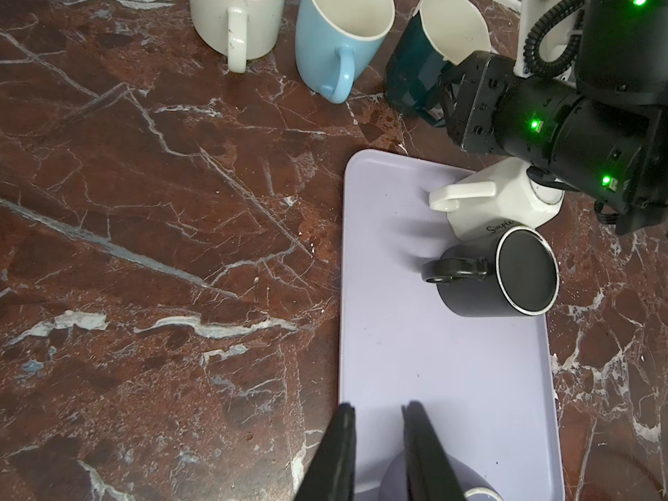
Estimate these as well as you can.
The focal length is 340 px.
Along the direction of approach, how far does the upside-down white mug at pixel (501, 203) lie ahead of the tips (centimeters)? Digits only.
25.5
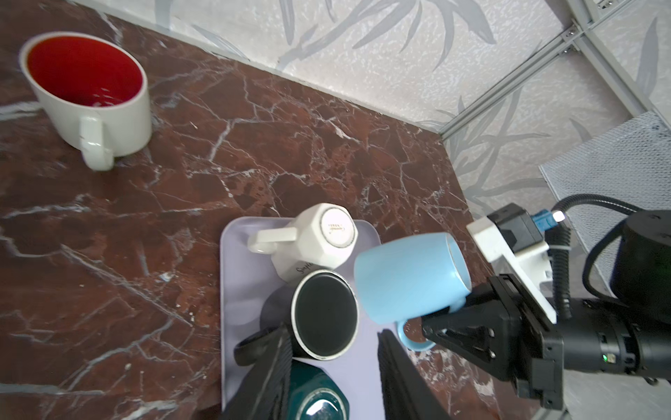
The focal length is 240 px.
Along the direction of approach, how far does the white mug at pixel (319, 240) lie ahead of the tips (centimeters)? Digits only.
14.9
